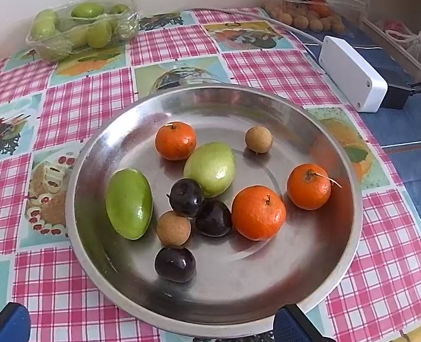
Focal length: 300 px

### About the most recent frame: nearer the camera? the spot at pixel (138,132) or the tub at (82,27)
the spot at pixel (138,132)

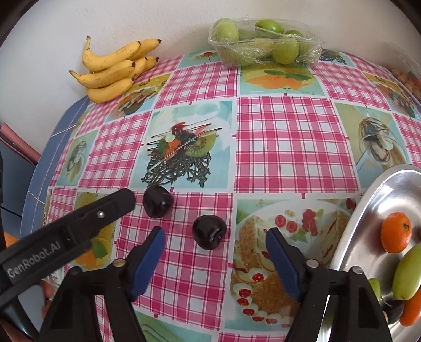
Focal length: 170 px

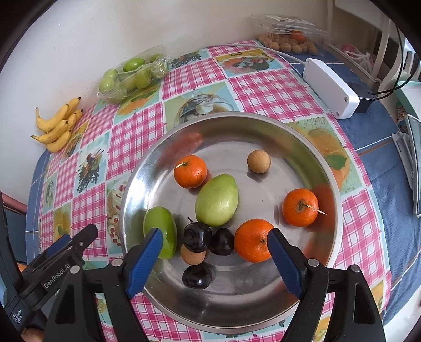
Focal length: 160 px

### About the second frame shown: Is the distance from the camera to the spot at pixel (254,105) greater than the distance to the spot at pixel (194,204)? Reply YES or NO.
YES

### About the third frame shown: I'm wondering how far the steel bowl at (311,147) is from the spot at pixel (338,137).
~8.5 centimeters

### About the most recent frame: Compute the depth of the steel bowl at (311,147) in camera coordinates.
~14.1 centimeters

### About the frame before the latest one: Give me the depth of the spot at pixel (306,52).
~18.2 centimeters

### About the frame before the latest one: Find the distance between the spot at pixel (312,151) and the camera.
~14.5 centimeters

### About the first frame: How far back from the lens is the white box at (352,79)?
~32.7 centimeters

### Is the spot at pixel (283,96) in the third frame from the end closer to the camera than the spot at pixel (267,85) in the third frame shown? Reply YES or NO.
NO

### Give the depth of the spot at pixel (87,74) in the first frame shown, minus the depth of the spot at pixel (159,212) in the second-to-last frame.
23.1 centimeters

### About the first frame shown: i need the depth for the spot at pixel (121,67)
~37.9 centimeters

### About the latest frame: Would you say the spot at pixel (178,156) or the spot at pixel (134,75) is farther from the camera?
the spot at pixel (134,75)

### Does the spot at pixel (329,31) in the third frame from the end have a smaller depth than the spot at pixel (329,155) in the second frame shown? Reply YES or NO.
NO

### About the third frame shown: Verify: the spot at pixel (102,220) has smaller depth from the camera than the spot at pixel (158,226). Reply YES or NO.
NO

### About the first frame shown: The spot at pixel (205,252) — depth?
~21.8 centimeters

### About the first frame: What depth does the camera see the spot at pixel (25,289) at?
~19.0 centimeters

